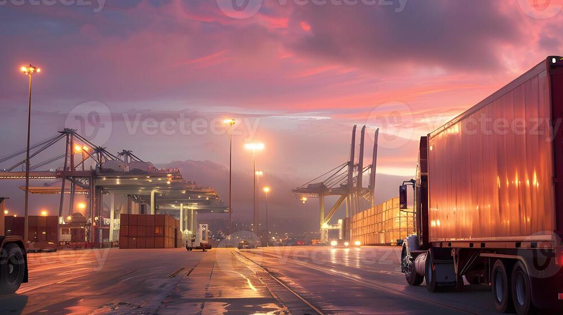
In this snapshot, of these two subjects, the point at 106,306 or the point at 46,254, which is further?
the point at 46,254

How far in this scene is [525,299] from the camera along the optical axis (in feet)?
44.3

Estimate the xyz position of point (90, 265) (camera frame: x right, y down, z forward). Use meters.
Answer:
(-9.95, 5.69, 41.65)

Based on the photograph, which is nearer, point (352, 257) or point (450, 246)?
point (450, 246)

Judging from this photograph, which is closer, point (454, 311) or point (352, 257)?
point (454, 311)

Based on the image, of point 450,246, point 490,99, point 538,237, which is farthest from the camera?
point 450,246

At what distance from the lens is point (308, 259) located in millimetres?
51432

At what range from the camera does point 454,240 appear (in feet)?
60.4

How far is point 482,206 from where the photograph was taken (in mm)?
15930

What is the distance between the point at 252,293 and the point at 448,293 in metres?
5.33

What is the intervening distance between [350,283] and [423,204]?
444 centimetres

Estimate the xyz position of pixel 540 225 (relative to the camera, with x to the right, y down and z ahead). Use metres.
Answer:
(4.40, 1.17, 12.76)

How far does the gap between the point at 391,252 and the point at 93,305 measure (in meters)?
49.3

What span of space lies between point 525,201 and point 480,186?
267cm

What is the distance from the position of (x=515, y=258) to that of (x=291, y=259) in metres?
39.0

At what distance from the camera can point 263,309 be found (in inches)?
646

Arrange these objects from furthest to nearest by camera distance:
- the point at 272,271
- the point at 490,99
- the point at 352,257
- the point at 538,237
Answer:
1. the point at 352,257
2. the point at 272,271
3. the point at 490,99
4. the point at 538,237

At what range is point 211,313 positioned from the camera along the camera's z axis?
15738 mm

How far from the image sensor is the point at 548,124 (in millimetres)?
12509

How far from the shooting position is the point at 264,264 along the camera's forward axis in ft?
135

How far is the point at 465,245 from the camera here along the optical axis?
17.5 meters

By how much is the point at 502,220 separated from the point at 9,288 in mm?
13533

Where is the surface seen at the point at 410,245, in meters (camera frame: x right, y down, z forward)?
(3.89, 2.65, 22.89)
